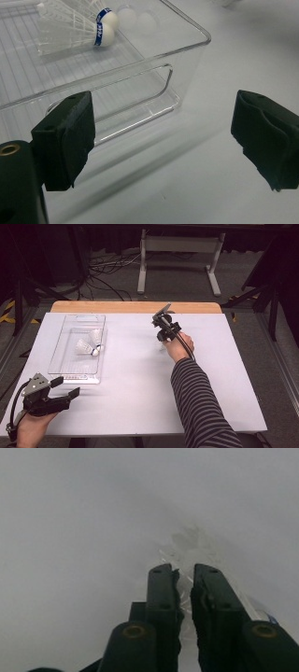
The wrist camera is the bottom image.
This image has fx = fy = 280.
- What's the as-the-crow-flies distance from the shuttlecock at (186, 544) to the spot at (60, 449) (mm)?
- ~89mm
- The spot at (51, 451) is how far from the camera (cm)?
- ~15.9cm
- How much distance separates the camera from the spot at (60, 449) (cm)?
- ~15.9cm
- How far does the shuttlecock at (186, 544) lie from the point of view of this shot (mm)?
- ~157mm
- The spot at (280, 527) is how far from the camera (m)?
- ~0.165m
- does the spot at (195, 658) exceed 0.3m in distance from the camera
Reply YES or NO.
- NO
